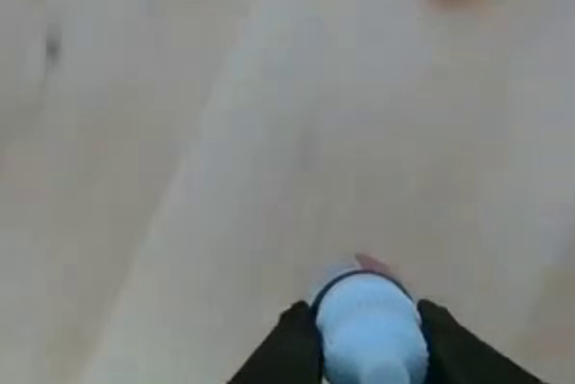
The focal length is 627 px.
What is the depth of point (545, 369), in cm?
15.4
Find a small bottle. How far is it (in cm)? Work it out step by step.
Pixel: (365, 336)
Edges: (320, 344), (419, 327)
Apparent size = √((419 - 320)² + (344 - 327)²) = 100 px
Actual size ≈ 1.5 cm
Depth = focal length · actual size / apparent size = 627 · 1.5 / 100 = 9.4 cm
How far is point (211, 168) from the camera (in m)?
0.153
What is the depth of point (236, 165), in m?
0.153
